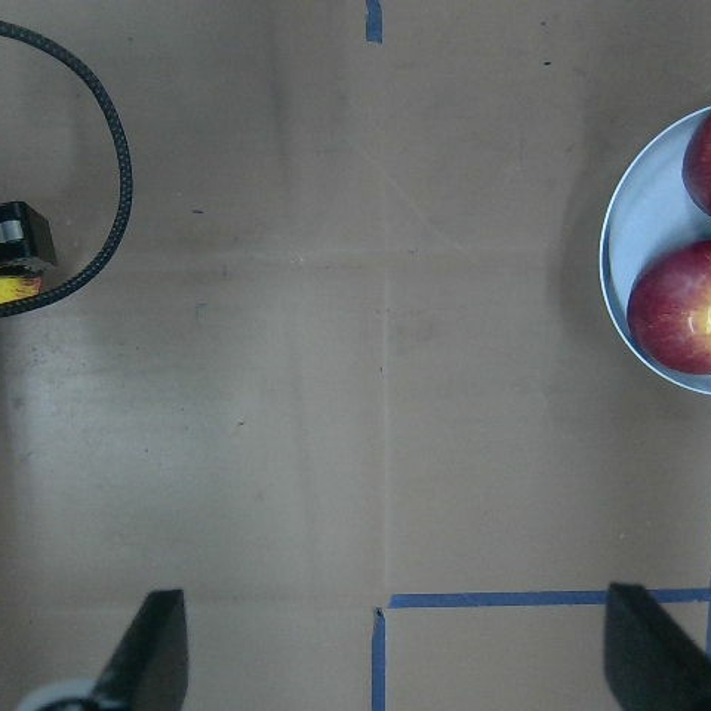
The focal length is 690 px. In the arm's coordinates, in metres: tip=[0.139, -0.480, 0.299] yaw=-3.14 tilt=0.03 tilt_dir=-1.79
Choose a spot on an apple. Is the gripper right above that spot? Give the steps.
Apple: at (704, 307)
Going straight down, the gripper lands at: (359, 410)
Gap right in the picture ≈ 0.191 m
Gap up in the picture ≈ 0.065 m
Picture right, in the arm's axes = (cos(yaw), sin(yaw)) = (cos(-3.14), sin(-3.14)) = (-1.000, -0.002)
Picture up, in the arm's axes = (-sin(yaw), cos(yaw)) = (0.002, -1.000)
Move = gap right · picture right + gap up · picture up = 0.191 · (-1.000, -0.002) + 0.065 · (0.002, -1.000) = (-0.191, -0.065) m
Goal = tip + move = (0.139, -0.480) + (-0.191, -0.065) = (-0.052, -0.545) m
Length of the move = √((-0.191)² + (-0.065)²) = 0.202 m
Lined up (within 0.02 m)? 0.202 ≥ 0.02, so no
